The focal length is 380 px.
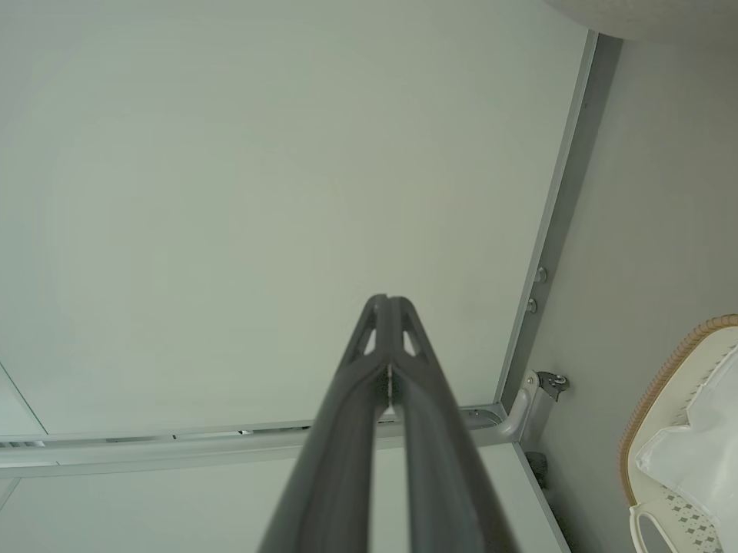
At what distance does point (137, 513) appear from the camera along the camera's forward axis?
0.723m

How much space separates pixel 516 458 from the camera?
849 millimetres

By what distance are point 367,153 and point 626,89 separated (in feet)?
1.457

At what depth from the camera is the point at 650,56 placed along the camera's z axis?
0.556 m

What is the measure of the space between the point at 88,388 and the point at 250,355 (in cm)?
37.1

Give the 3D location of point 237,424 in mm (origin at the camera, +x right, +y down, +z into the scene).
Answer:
(-326, 371, 951)

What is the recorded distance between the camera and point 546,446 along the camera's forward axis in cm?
89.8

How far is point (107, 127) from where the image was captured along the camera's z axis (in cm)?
58.2

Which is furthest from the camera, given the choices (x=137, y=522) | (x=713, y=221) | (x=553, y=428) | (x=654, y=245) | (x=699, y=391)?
(x=553, y=428)

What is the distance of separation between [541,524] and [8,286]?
1.115 meters

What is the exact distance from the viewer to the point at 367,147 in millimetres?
647

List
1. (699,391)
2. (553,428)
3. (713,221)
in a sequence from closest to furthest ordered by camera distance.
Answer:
(699,391) < (713,221) < (553,428)

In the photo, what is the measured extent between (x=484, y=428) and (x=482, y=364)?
15.1cm

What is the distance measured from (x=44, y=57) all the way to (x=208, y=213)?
0.309 meters

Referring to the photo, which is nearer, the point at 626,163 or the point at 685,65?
the point at 685,65

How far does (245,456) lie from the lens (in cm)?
83.5

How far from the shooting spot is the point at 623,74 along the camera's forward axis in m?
0.613

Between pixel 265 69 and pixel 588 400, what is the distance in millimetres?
832

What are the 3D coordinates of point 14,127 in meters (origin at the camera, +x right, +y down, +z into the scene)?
(-0.542, -0.229, 0.564)

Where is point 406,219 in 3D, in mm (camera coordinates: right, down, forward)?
(73, -109, 720)

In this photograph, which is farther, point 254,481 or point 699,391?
point 254,481

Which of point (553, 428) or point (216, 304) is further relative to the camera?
point (553, 428)

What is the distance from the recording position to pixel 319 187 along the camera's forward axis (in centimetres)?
67.6
